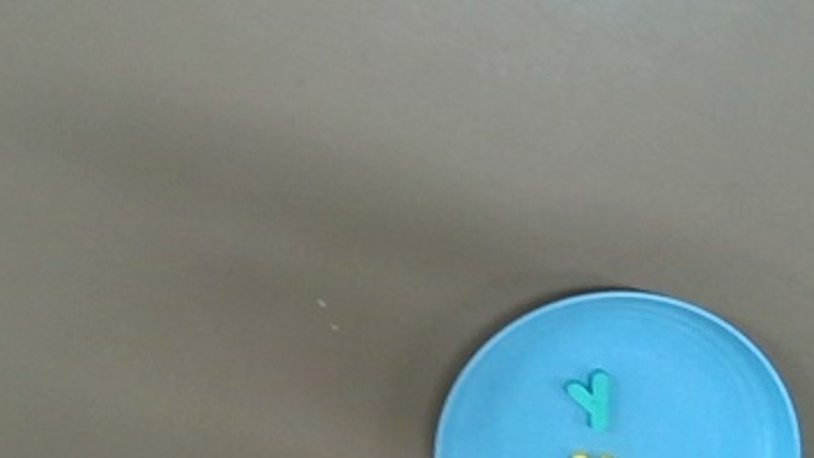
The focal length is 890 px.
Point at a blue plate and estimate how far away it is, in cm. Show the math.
Location: (690, 408)
Edge pixels: (435, 453), (799, 453)
Size in the image = 799 - 435 = 364 px
Real size: about 19.6 cm
Distance from the camera = focal length * real size / size in the image = 890 * 19.6 / 364 = 47.9 cm
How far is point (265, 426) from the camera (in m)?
0.527
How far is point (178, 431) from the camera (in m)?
0.533
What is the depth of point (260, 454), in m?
0.531
